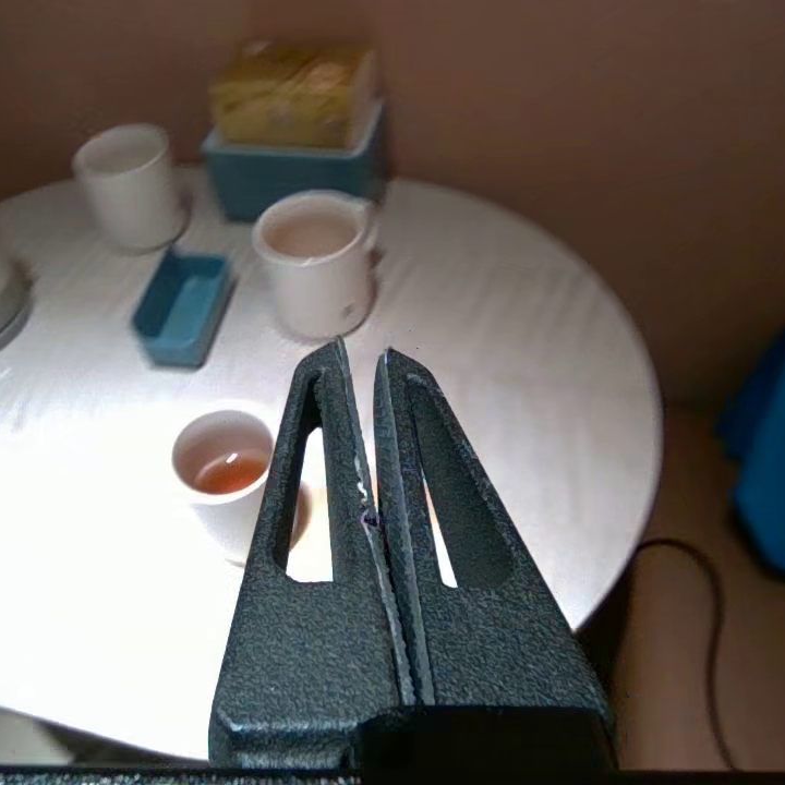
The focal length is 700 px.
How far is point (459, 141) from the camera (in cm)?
73.8
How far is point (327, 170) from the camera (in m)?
0.665
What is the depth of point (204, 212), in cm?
77.2
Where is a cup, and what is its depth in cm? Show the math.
Pixel: (110, 183)
Opposite edges: (112, 128), (152, 248)
Size in pixels = √((152 − 112)² + (248 − 128)²) = 126 px
Real size ≈ 13.0 cm
Depth = focal length × real size / size in pixels = 700 × 13.0 / 126 = 72.2 cm
